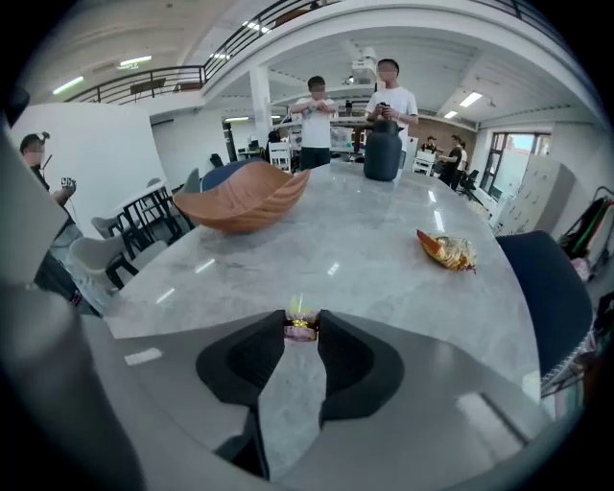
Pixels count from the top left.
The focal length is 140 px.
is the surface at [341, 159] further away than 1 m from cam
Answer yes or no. Yes.
